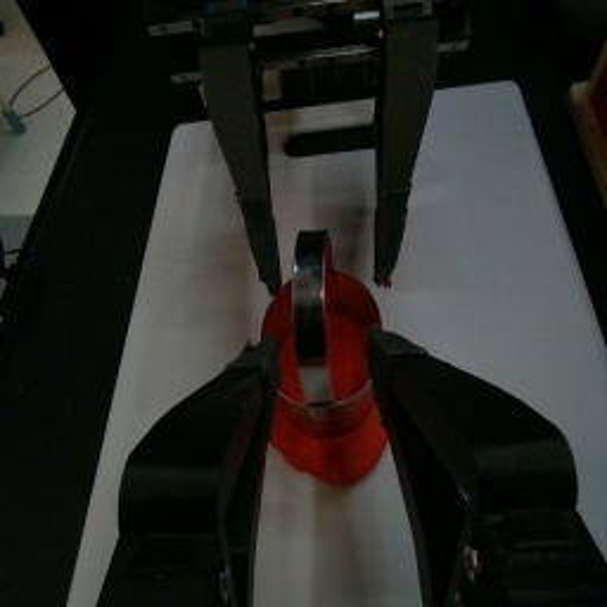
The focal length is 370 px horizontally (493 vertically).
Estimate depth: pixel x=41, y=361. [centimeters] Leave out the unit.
24.2
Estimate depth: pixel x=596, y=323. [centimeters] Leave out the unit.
20.5
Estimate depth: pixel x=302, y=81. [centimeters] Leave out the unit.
31.8
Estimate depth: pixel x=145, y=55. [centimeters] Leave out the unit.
36.8
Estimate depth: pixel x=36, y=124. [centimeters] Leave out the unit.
179.9
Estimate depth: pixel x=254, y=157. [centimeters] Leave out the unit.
16.3
